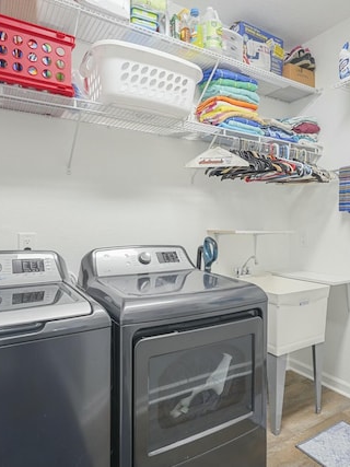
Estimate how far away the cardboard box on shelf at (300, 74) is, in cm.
246.3
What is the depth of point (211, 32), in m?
1.868
